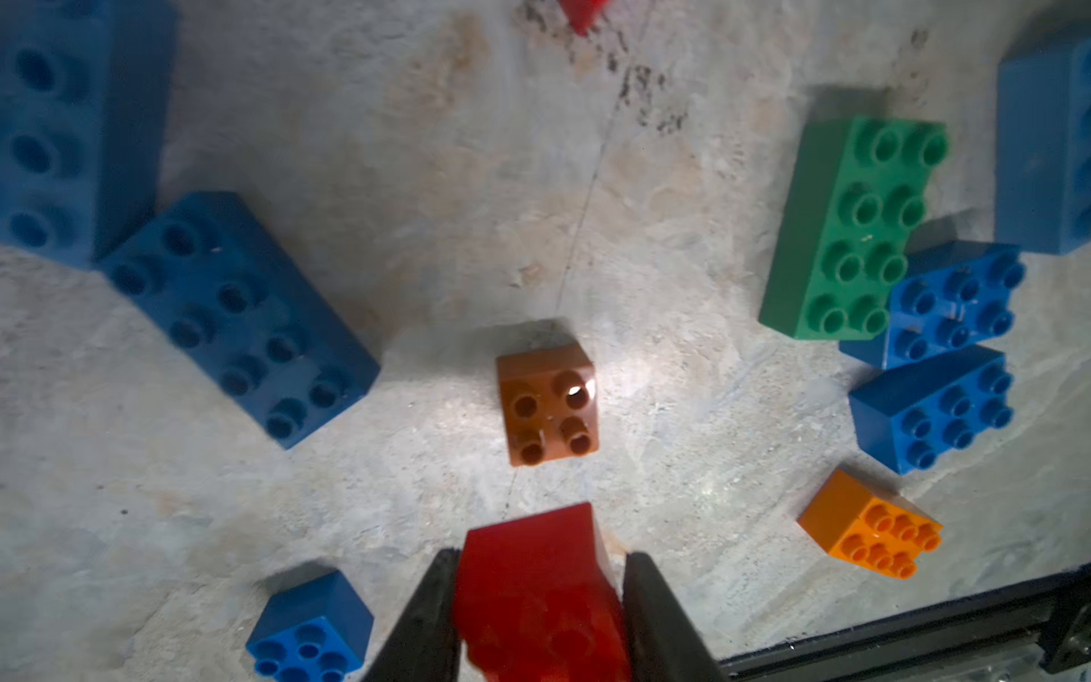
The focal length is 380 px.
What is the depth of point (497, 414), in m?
0.148
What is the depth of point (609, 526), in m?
0.175
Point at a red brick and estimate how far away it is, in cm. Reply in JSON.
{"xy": [532, 589], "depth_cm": 8.2}
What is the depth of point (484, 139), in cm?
11.6
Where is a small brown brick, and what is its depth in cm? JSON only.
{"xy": [546, 404], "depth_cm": 12.4}
